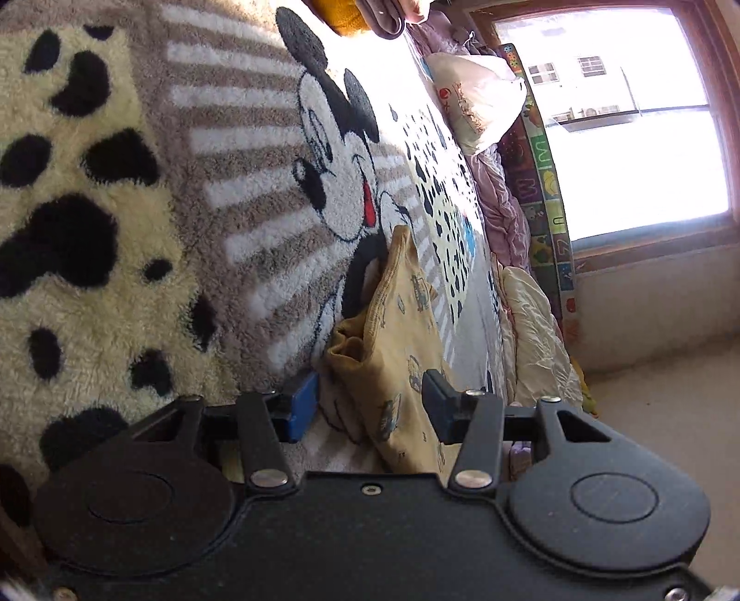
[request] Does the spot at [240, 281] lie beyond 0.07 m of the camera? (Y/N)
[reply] Y
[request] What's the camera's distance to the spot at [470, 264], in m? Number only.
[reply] 0.69
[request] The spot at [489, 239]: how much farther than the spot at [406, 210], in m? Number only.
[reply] 1.01
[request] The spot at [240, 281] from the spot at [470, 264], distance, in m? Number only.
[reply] 0.63
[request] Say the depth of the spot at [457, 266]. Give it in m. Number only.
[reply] 0.52
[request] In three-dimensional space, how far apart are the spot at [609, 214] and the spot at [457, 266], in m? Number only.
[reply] 1.70
